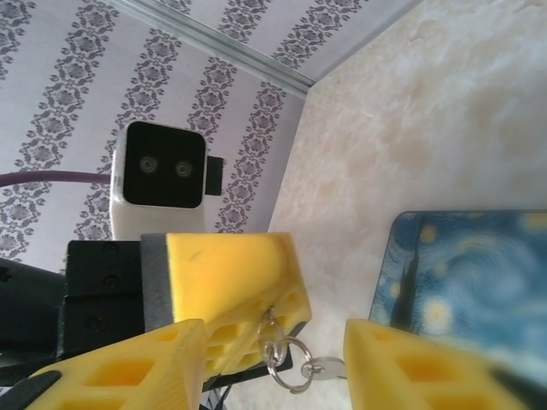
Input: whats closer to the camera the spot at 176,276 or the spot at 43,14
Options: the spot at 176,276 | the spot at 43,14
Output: the spot at 176,276
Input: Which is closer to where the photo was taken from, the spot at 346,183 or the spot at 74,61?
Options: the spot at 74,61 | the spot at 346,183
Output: the spot at 346,183
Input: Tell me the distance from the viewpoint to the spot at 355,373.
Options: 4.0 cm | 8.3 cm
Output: 8.3 cm
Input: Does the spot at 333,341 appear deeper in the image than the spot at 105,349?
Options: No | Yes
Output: Yes
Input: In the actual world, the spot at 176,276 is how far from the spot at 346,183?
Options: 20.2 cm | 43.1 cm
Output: 43.1 cm
